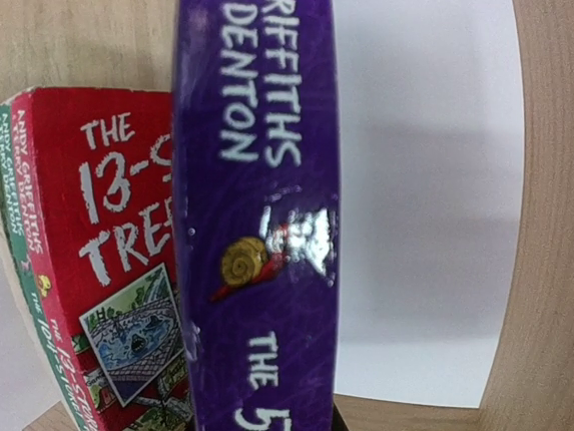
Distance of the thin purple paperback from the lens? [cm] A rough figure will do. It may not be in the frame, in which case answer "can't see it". Approximately 5 centimetres
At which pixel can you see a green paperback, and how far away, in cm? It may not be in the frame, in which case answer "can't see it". (3, 146), 8 centimetres
